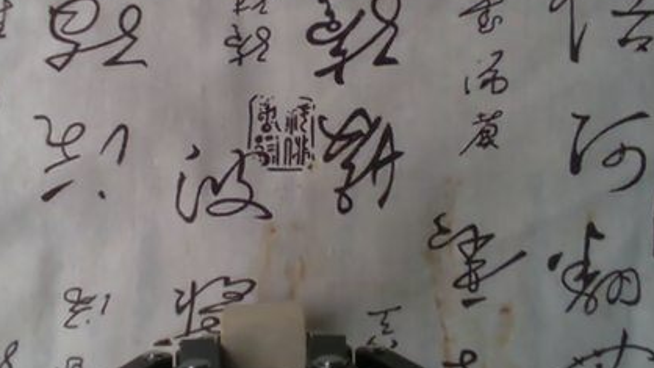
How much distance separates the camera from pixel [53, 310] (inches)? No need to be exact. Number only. 11
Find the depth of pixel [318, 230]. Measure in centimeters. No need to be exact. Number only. 29
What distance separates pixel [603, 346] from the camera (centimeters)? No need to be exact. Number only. 30
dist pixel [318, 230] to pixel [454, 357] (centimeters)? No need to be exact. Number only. 7
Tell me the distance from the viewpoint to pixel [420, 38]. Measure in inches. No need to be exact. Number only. 12
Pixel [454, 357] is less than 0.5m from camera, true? Yes
